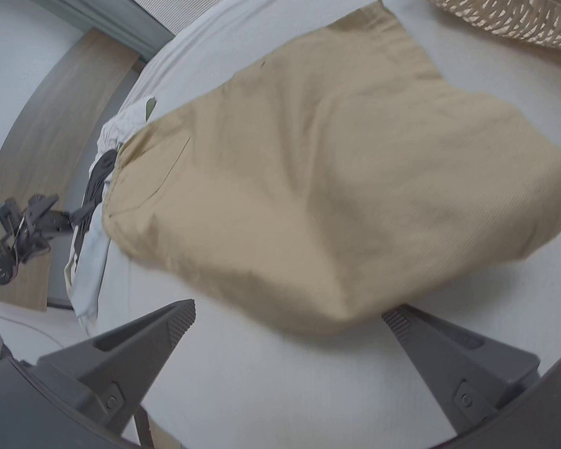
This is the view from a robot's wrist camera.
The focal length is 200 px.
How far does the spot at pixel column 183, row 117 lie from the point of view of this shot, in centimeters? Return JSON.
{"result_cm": 24.1}
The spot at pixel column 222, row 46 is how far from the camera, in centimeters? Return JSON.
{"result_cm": 29.3}
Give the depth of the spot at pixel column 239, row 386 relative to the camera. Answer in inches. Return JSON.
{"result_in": 5.0}
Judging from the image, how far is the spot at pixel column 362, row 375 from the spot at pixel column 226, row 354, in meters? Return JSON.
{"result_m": 0.099}
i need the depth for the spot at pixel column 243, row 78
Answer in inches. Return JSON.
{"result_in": 7.2}
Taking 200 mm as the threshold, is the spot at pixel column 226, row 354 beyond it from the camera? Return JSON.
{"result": false}
